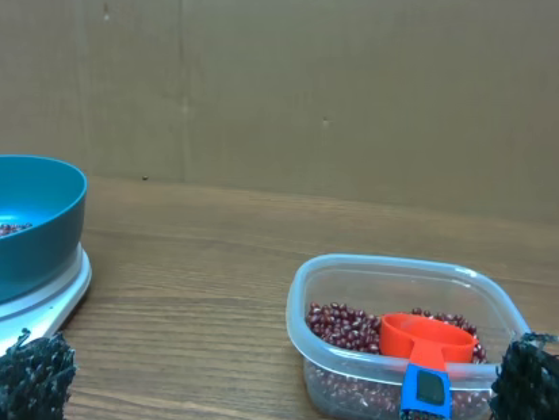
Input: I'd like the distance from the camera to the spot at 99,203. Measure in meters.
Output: 0.567 m
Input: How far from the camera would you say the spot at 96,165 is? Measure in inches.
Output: 25.5 in
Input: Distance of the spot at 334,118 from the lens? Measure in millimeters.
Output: 577 mm
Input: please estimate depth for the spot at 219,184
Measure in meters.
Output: 0.639 m
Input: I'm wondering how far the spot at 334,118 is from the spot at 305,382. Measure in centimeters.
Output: 35.7 cm
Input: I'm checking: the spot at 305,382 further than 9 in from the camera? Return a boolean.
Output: True
